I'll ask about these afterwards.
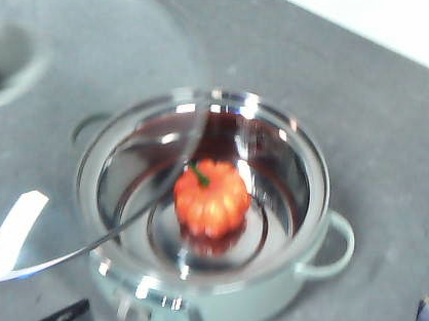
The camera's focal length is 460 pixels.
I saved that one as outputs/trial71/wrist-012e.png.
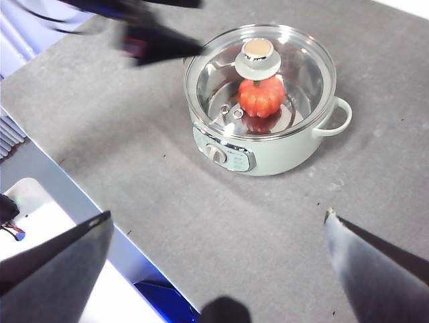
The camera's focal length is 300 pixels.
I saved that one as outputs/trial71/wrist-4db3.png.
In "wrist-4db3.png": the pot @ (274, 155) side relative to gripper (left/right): Right
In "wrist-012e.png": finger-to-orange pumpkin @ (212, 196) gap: 326 mm
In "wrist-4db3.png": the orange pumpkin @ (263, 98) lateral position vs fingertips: Right 73 mm
